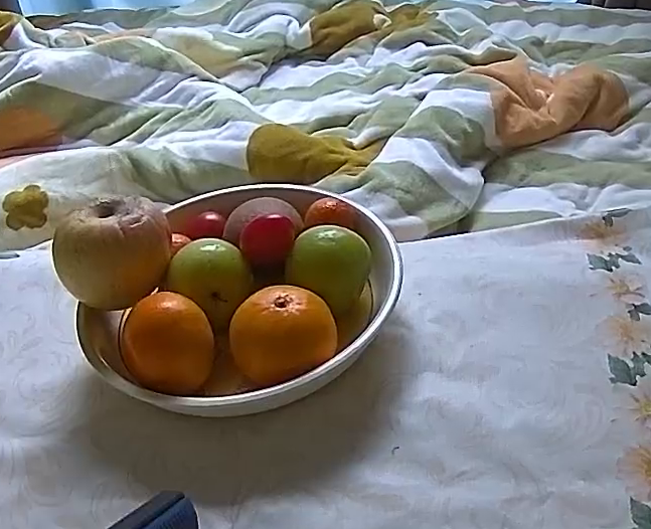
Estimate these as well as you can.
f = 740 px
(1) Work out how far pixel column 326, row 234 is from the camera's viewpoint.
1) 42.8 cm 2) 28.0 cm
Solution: 1
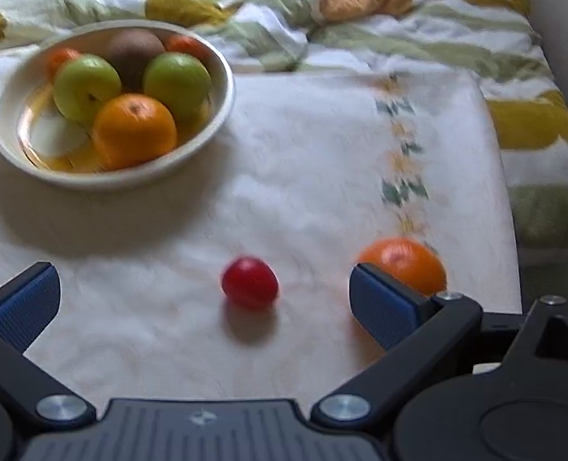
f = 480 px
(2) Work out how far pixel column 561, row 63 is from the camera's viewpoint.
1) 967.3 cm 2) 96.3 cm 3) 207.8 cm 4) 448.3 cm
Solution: 2
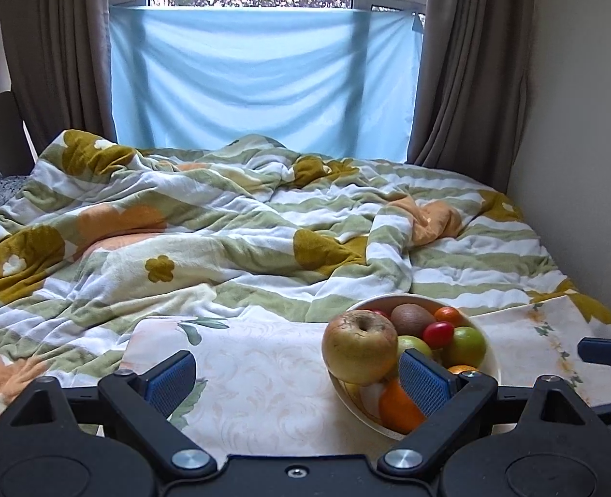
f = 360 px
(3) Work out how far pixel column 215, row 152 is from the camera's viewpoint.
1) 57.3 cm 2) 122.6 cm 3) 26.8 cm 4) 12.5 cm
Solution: 2
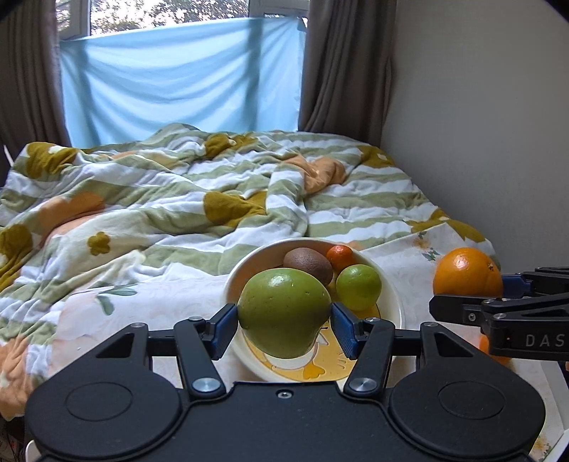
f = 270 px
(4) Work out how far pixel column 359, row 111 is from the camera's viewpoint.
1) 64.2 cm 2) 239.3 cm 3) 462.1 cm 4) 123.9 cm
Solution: 4
